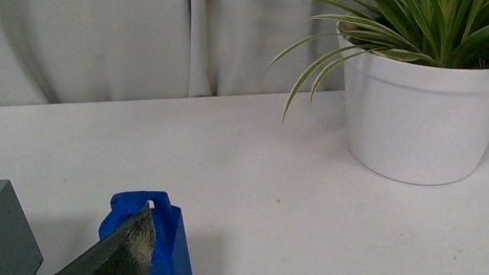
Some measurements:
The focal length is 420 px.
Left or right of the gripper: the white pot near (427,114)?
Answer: Right.
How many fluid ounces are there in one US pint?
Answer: There are 16 US fluid ounces in one US pint.
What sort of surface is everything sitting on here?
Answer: Everything sits on a plain, whitish flat surface like a tabletop.
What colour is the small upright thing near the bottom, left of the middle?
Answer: Bright blue
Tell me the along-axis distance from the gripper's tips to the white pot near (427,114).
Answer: ~241 millimetres.
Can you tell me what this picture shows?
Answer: A leafy green plant in a white pot stands on a pale surface in front of a light curtain, with a blue object and dark shapes at the lower left.
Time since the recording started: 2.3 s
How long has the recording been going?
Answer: The recording has been going for 2.3 seconds.
